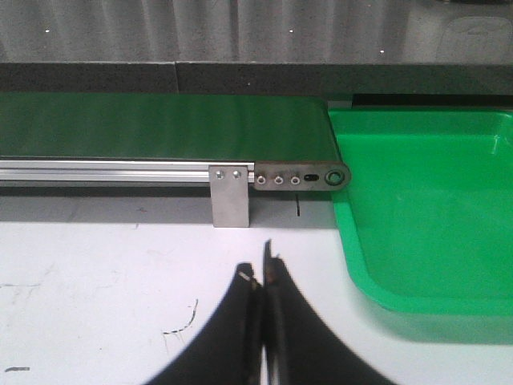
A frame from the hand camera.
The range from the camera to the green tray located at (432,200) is 0.403 meters.
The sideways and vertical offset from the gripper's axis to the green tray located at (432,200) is 0.176 meters to the right and 0.087 meters down.
